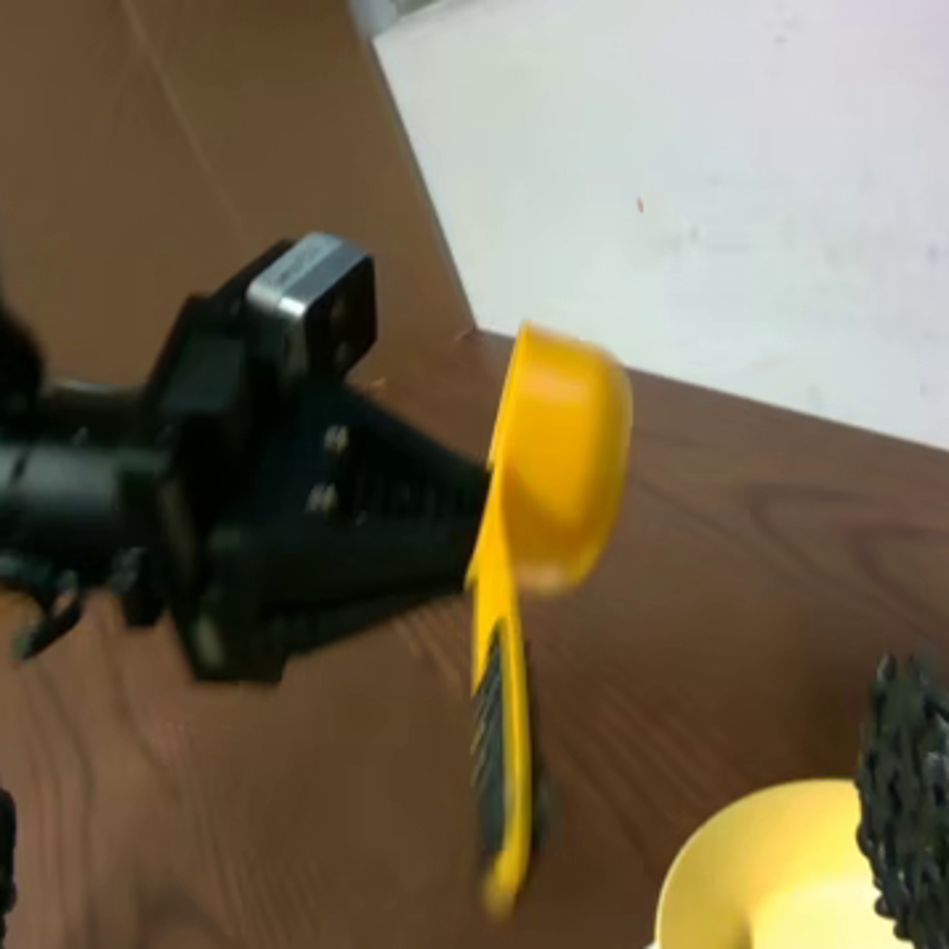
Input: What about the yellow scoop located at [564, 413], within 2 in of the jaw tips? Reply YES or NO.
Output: NO
